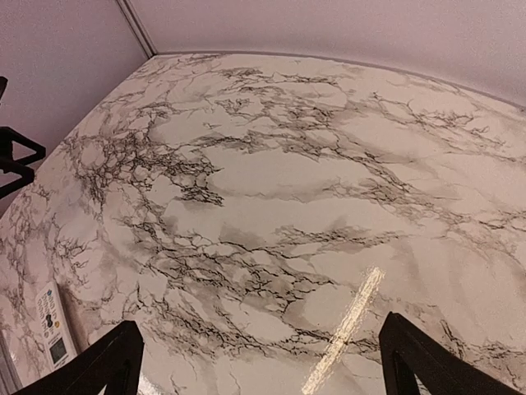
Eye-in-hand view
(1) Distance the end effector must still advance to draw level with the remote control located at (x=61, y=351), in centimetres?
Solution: 7.1 cm
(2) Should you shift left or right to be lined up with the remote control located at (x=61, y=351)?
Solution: Left
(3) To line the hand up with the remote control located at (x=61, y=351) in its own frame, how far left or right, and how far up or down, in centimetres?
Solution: Left 22.5 cm, down 17.7 cm
